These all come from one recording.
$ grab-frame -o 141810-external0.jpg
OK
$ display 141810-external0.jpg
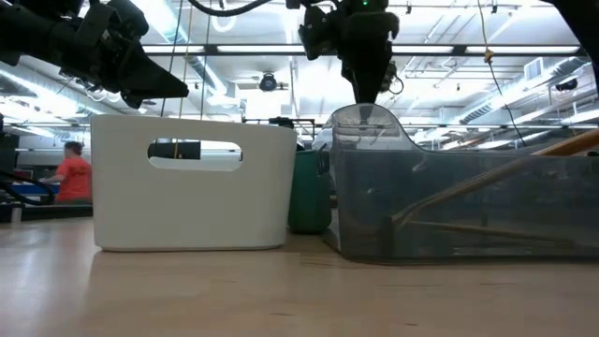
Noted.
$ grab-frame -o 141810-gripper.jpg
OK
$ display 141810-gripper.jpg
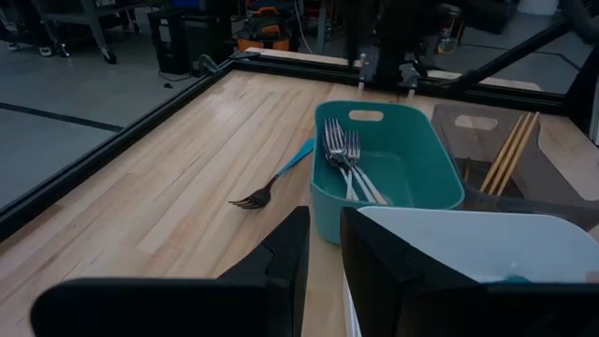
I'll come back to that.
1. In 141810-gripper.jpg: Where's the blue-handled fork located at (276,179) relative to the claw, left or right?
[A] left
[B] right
A
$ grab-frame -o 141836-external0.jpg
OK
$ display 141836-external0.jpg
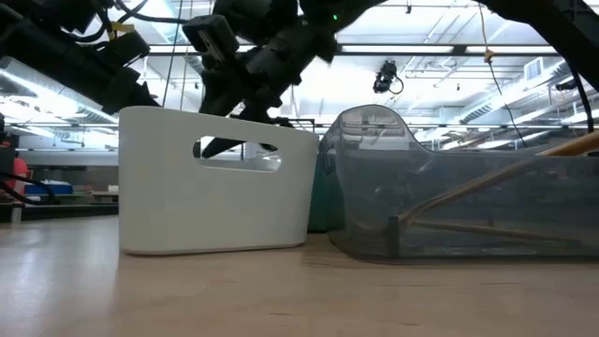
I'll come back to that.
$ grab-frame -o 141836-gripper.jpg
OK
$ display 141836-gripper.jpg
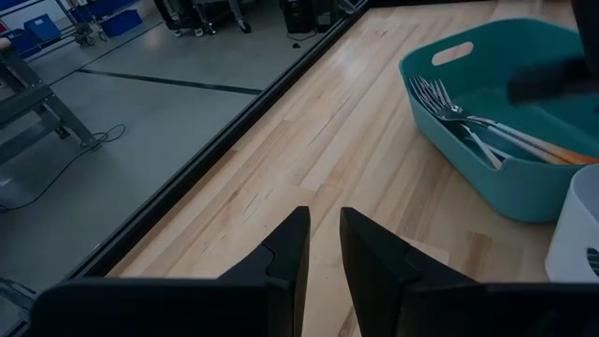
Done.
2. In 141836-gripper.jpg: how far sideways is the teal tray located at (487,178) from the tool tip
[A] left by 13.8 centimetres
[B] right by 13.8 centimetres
B
